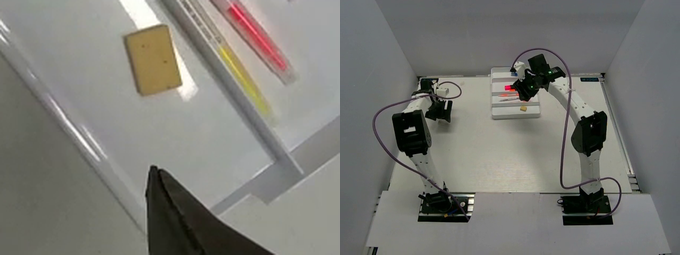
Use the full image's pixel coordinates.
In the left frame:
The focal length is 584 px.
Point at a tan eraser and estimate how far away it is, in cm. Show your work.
Location: (152, 60)
Edge pixels: (144, 29), (161, 92)
Apparent size = sqrt((161 - 144)^2 + (92 - 29)^2) = 65 px
True size ≈ 3.4 cm
Depth = focal length * true size / apparent size = 584 * 3.4 / 65 = 30.5 cm
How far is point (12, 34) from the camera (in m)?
0.304
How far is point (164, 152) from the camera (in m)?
0.318
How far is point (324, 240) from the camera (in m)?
0.333
